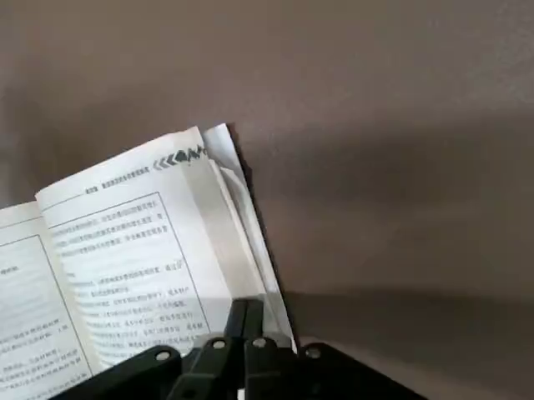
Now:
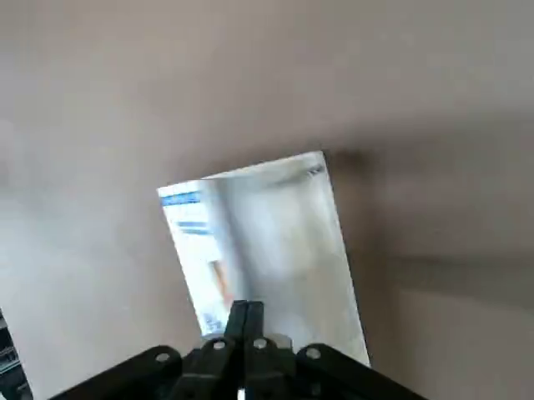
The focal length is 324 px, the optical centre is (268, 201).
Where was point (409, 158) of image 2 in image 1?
[350, 121]
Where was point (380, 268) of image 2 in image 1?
[322, 286]
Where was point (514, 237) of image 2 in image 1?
[508, 229]
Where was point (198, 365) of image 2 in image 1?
on the gripper
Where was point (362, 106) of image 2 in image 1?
[281, 49]
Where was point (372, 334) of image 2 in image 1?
hidden
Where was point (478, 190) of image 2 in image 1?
[452, 161]
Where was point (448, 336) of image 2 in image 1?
[419, 379]
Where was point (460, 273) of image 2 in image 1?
[432, 288]
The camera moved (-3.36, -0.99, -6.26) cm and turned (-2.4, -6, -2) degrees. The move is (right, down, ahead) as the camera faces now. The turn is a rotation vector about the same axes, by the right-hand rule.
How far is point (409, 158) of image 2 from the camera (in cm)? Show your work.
Match in image 1: (350, 121)
Lens distortion: small
Without the rotation = (350, 121) rotated by (2.4, 6, 2) degrees = (392, 107)
Shift in y = 107 - 158 = -51 px
Pixels from centre = 107 - 201 = -94 px
Depth = (focal length * move down - pixels from centre * move ahead) / shift = (324 * (-0.99) - (-94) * (-6.26)) / (-51) = (-320.76 - 588.44) / (-51) = -909.2 / (-51) = 17.8 cm
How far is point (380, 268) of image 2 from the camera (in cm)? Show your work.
Match in image 1: (322, 286)
Lens distortion: small
Without the rotation = (322, 286) rotated by (2.4, 6, 2) degrees = (354, 276)
Shift in x = 354 - 380 = -26 px
Pixels from centre = 354 - 268 = 86 px
Depth = (focal length * move right - pixels from centre * move ahead) / shift = (324 * (-3.36) - 86 * (-6.26)) / (-26) = (-1088.64 - (-538.36)) / (-26) = -550.28 / (-26) = 21.2 cm
